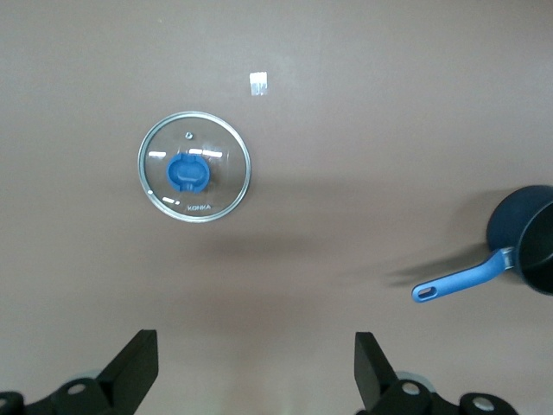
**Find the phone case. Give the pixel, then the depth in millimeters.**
Can't see any phone case.

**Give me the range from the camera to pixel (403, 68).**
501 millimeters.

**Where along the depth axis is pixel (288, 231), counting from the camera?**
559 millimeters.

